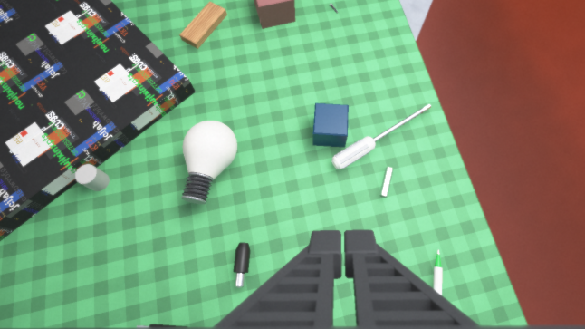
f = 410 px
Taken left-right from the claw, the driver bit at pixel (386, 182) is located 2 in right.
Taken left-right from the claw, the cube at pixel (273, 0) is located 3 in left.
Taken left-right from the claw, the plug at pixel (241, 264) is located 4 in left.
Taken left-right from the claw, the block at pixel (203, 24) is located 7 in left.
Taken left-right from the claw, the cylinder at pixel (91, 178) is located 10 in left.
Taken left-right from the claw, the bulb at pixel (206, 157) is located 5 in left.
